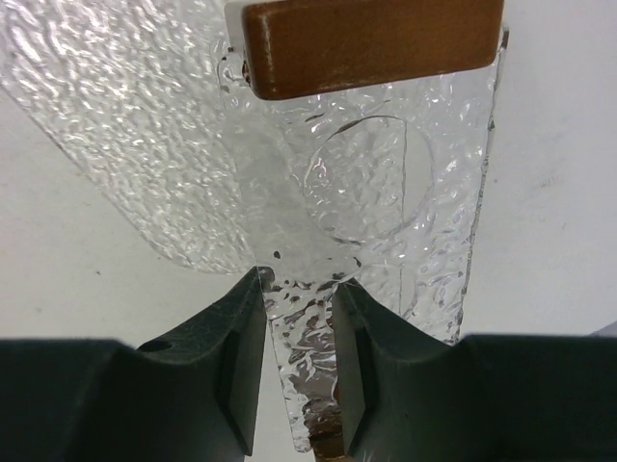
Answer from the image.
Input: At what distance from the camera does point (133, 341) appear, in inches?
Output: 11.6 in
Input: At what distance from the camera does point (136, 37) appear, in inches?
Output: 7.4 in
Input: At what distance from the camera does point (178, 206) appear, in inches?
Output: 9.5 in
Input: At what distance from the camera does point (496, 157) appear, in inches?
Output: 10.5 in
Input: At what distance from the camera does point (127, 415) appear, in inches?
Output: 1.4 in
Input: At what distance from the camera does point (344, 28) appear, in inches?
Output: 3.2 in
